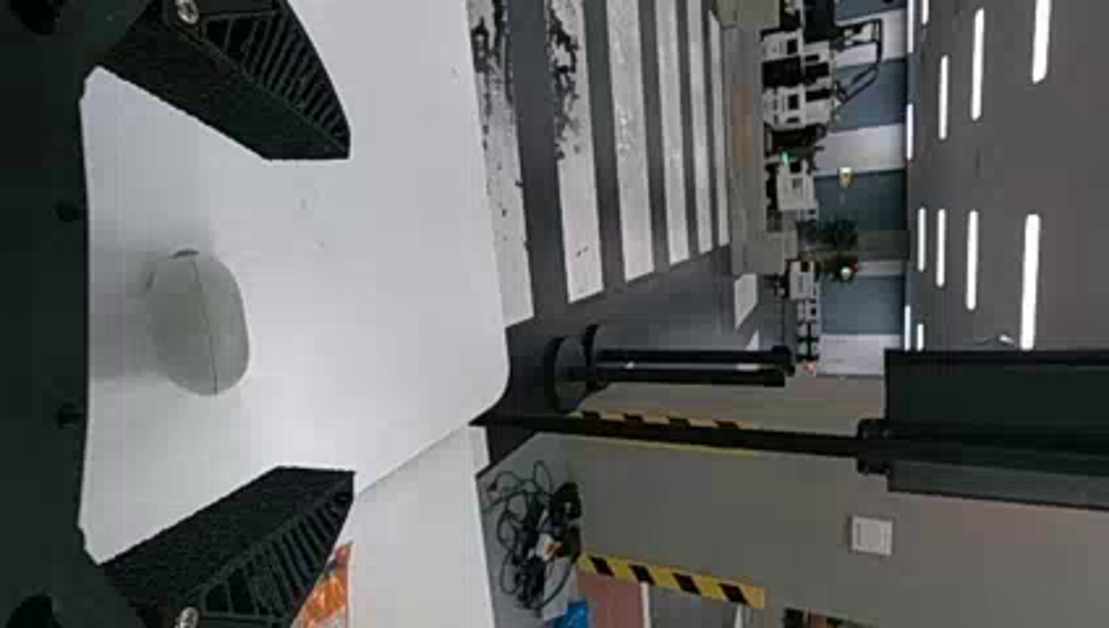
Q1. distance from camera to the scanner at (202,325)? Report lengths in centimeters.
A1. 23.7 centimeters.

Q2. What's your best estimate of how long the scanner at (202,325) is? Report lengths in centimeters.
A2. 6.6 centimeters.

